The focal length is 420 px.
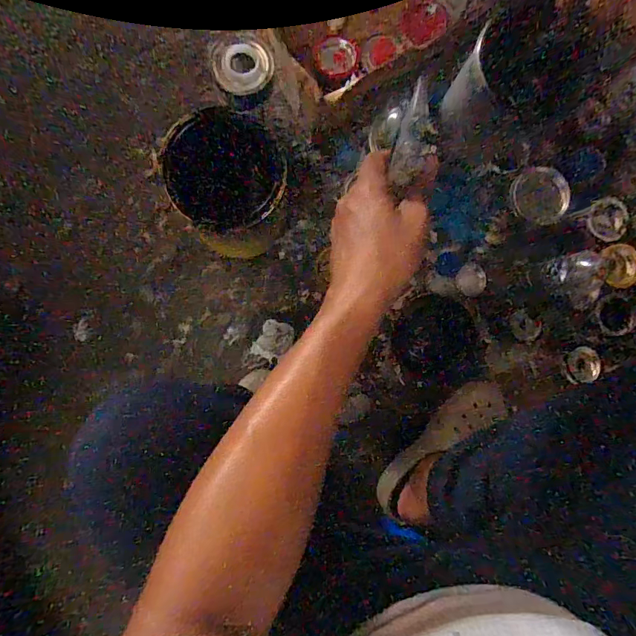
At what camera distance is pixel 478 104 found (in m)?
0.697

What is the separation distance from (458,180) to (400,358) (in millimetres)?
327

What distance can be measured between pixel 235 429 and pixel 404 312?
0.524 m

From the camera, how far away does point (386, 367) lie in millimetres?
756

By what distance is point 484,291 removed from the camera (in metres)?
0.748

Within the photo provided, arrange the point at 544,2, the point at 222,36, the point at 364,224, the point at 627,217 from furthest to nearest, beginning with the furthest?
1. the point at 627,217
2. the point at 544,2
3. the point at 222,36
4. the point at 364,224

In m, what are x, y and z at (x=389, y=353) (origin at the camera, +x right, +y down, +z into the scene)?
(0.129, 0.063, 0.760)

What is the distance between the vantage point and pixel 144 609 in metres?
0.238

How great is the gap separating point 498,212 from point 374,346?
314mm

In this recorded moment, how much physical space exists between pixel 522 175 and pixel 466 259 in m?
0.158

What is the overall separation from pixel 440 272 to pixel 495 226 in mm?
119

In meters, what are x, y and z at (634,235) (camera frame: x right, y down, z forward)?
(0.533, -0.139, 0.711)

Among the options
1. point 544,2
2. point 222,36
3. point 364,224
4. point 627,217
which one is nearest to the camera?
point 364,224

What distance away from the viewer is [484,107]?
0.696 meters

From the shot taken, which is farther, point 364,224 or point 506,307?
point 506,307

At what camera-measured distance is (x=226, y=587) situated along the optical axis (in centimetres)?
25.4

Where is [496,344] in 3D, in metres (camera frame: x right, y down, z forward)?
(0.310, 0.046, 0.734)

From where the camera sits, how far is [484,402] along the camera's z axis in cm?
72.4

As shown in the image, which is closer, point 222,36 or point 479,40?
point 222,36

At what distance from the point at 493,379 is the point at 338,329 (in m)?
0.523

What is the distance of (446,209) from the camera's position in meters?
0.749

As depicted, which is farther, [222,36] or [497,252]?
[497,252]

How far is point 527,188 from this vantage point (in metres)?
0.695
